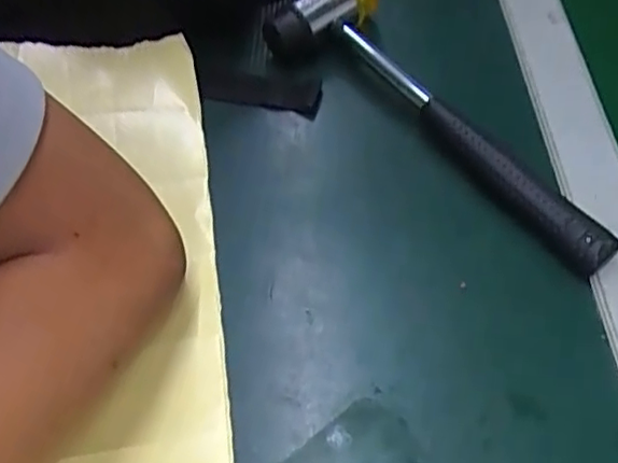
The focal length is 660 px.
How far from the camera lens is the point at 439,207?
0.369 metres

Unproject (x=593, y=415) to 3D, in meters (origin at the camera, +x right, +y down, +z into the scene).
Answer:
(0.133, 0.086, 0.303)

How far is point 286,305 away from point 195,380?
60 millimetres

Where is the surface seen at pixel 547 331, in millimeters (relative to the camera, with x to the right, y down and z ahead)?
(119, 50, 324)

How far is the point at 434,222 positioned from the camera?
36.6 centimetres

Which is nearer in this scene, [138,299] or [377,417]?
[138,299]

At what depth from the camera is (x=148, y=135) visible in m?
0.402

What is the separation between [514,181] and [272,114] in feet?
0.517

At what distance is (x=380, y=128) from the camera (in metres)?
0.412

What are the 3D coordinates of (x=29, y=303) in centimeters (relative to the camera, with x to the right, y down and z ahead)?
(-10.7, 2.7, 25.9)

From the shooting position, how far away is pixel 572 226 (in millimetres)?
338

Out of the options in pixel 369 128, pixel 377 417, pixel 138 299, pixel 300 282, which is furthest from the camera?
pixel 369 128

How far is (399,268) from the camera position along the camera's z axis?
0.355 metres

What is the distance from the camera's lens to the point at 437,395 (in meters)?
0.313

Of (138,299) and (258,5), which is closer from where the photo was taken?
(138,299)

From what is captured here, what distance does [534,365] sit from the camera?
0.315 metres

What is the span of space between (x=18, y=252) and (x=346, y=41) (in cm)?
25.4

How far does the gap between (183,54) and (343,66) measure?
0.342ft

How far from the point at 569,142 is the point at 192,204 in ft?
0.911

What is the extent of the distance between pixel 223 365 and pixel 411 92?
200mm

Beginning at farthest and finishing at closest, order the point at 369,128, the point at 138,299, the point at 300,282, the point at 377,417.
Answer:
the point at 369,128 > the point at 300,282 > the point at 377,417 > the point at 138,299

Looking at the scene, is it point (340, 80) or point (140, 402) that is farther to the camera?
point (340, 80)

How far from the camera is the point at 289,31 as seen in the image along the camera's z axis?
17.21 inches
